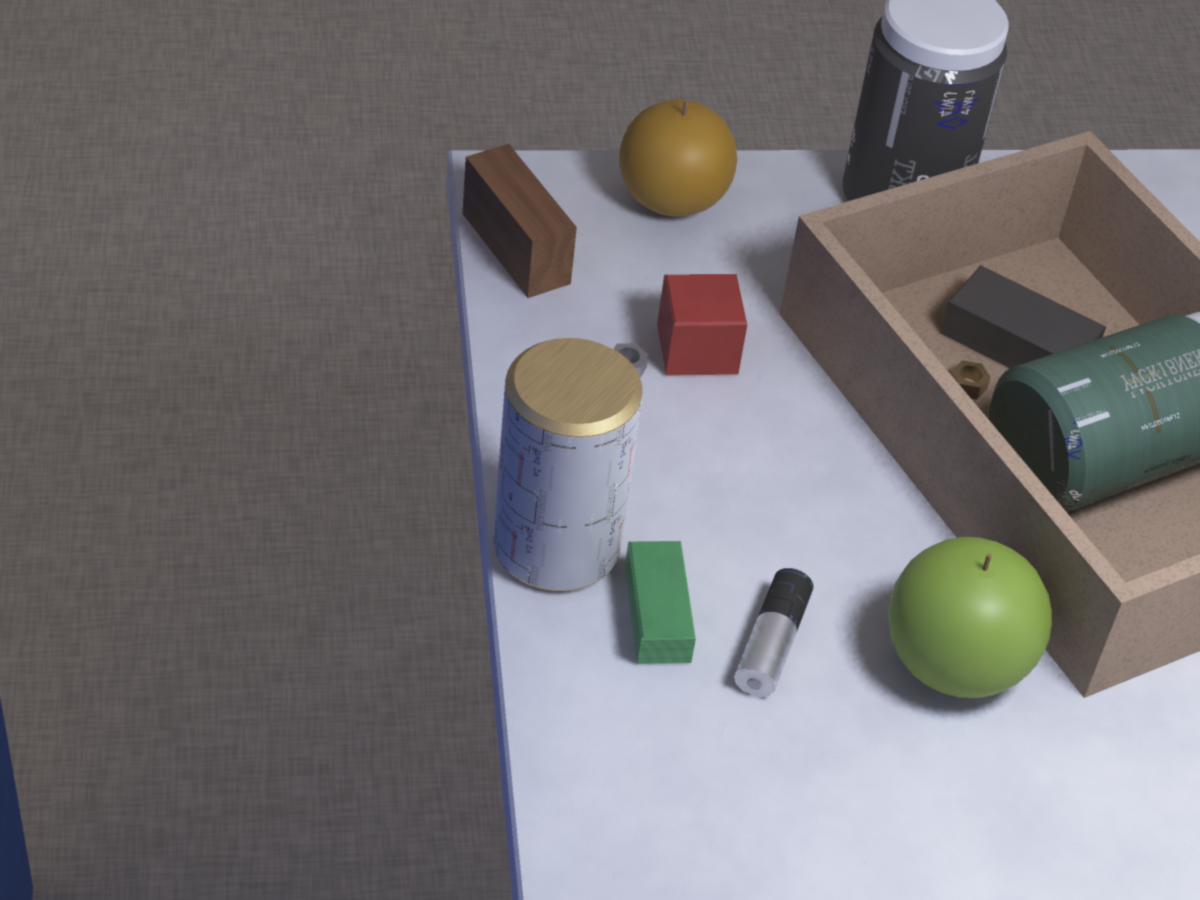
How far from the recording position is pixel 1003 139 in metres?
2.765

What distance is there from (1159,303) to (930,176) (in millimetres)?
150

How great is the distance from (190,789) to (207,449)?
0.412m

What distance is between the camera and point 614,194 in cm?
137.9

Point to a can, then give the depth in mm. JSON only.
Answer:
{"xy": [565, 462], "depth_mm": 1089}

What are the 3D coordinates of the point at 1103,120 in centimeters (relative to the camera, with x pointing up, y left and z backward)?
(40.3, -61.6, -280.7)

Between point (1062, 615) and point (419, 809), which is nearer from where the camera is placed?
point (1062, 615)

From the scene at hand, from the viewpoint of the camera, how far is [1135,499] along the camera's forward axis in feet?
4.063

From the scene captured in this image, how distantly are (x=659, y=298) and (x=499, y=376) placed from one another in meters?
0.115

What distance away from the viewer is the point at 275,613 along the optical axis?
2174 millimetres

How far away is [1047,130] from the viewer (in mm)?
2784

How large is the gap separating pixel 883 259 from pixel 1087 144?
0.139 m

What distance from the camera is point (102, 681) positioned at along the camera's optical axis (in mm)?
2103

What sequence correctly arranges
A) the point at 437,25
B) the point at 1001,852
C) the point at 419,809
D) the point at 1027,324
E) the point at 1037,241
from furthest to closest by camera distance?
the point at 437,25
the point at 419,809
the point at 1037,241
the point at 1027,324
the point at 1001,852

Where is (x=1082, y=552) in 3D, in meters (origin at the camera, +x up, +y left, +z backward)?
(-0.050, -0.234, -1.111)

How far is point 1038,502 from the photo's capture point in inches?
44.54

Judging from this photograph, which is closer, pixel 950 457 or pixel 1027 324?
pixel 950 457

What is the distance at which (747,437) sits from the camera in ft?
4.099
